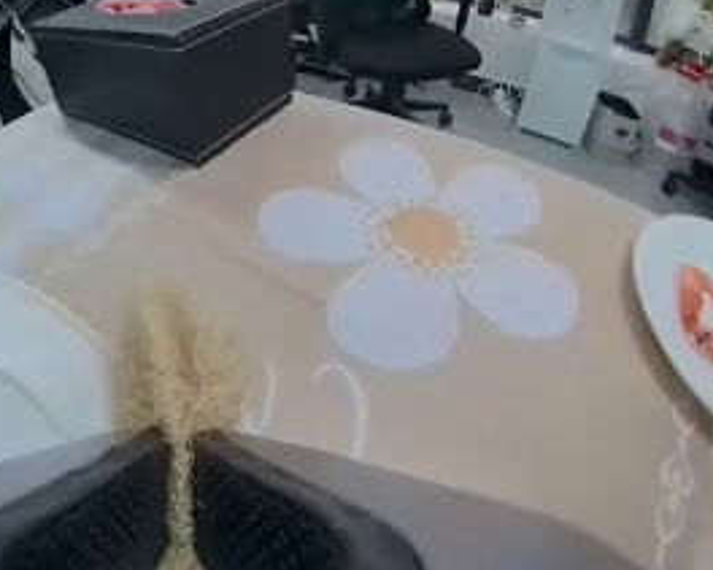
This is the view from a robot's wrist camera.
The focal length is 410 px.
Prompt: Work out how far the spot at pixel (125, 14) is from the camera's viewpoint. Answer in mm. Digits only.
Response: 224

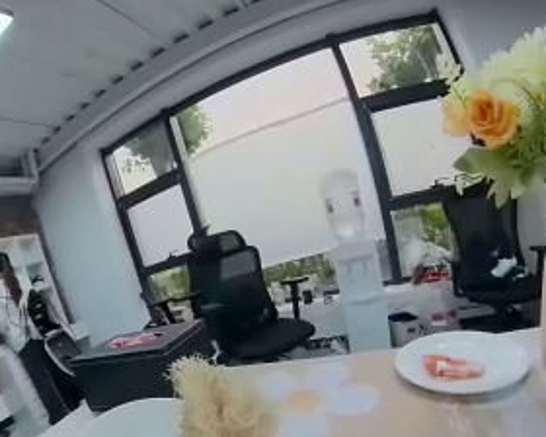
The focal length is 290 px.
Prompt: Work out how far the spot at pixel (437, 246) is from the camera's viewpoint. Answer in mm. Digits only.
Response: 2254

